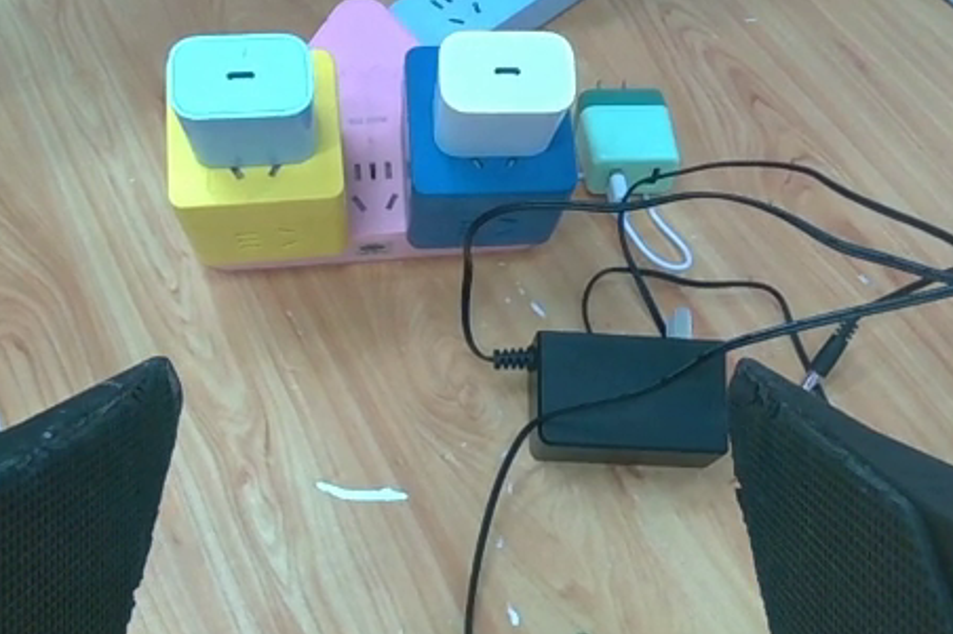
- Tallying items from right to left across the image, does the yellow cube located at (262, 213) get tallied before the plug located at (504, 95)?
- No
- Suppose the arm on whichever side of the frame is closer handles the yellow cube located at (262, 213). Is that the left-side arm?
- Yes
